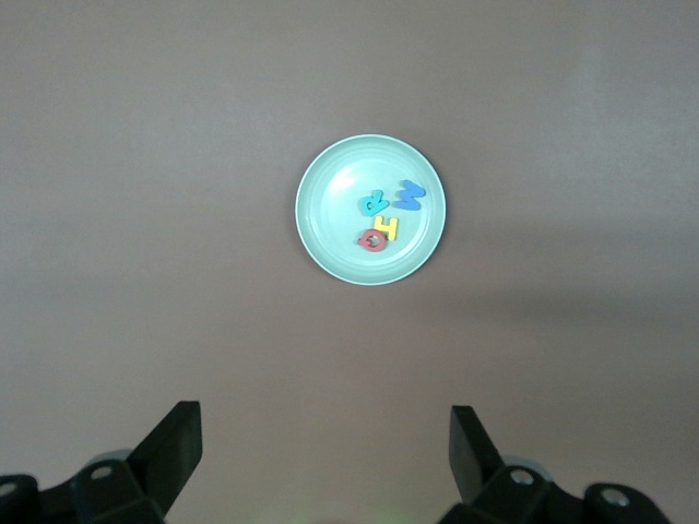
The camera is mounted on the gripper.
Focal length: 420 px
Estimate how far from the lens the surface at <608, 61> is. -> Estimated at 53 centimetres.
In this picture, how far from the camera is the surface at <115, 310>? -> Roughly 64 centimetres.
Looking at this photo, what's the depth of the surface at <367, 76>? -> It's roughly 55 centimetres from the lens.
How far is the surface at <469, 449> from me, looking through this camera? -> It's 12 centimetres away.
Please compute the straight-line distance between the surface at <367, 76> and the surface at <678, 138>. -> My estimate is 41 centimetres.
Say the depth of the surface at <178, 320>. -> Approximately 64 centimetres.
